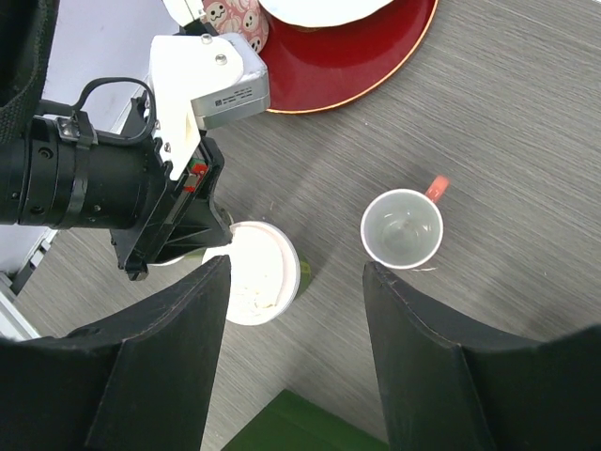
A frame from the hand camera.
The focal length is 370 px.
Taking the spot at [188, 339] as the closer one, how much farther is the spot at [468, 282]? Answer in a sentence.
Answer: The spot at [468, 282] is farther by 27.8 centimetres.
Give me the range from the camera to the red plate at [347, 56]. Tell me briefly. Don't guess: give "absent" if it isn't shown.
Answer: Looks like 43.4 centimetres.
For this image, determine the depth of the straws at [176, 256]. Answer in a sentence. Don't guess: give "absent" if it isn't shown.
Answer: absent
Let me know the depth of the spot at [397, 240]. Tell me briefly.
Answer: 38.9 centimetres from the camera.
